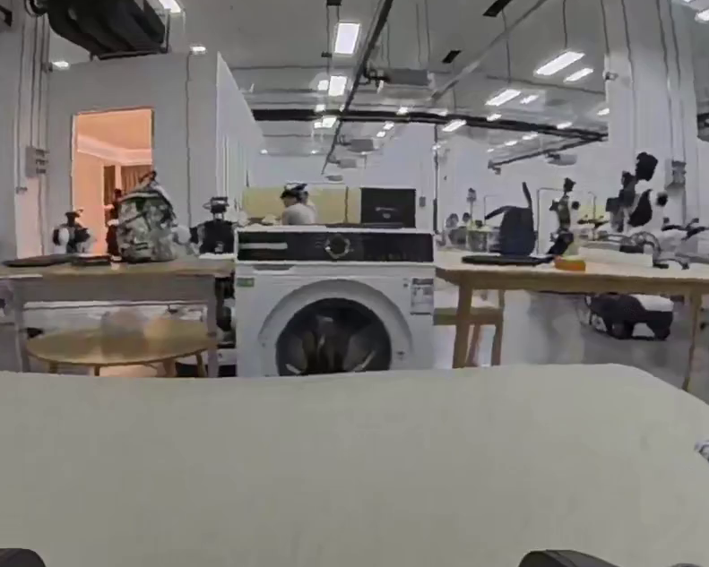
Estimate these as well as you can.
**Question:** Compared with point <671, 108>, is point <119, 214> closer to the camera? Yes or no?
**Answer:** Yes

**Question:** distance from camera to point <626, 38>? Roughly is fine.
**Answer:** About 5.8 m

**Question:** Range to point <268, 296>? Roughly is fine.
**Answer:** About 1.5 m

